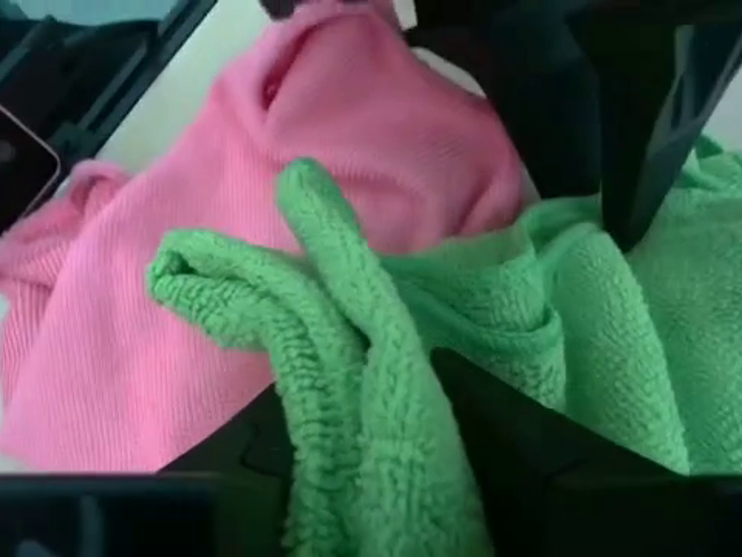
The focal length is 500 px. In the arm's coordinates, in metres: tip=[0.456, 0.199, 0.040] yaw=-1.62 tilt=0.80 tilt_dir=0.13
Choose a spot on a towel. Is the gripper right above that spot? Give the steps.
Towel: pixel (714, 324)
Spot straight below the gripper: (387, 366)
Gap right in the image ≈ 0.075 m
Gap up in the image ≈ 0.011 m
Image right, in the arm's axes = (cos(yaw), sin(yaw)) = (cos(-1.62), sin(-1.62)) = (-0.049, -0.999)
Image up, in the arm's axes = (-sin(yaw), cos(yaw)) = (0.999, -0.049)
Move = gap right × image right + gap up × image up = 0.075 × (-0.049, -0.999) + 0.011 × (0.999, -0.049) = (0.007, -0.075) m
Target = tip + move = (0.456, 0.199) + (0.007, -0.075) = (0.463, 0.124) m
Distance to move = √(0.007² + (-0.075)²) = 0.075 m
Lined up (within 0.02 m)? 0.075 ≥ 0.02, so no
